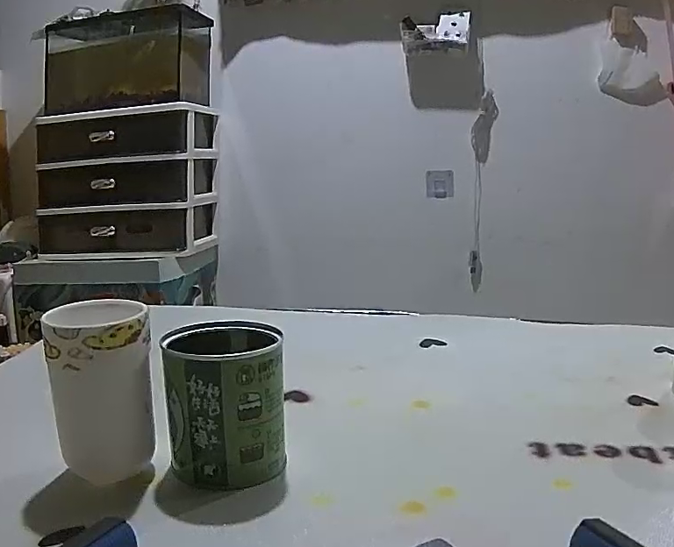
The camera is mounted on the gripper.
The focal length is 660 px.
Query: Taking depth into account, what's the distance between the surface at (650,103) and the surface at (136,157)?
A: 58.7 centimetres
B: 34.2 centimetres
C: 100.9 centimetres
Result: C
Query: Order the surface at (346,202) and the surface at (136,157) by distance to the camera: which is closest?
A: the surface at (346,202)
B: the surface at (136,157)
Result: B
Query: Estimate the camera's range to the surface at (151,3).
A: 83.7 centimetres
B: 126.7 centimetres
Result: B
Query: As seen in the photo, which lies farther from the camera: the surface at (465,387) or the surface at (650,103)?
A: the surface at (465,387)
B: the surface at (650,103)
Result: B
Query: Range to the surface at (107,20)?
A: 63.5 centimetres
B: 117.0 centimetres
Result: B
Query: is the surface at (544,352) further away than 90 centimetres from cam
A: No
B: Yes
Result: A
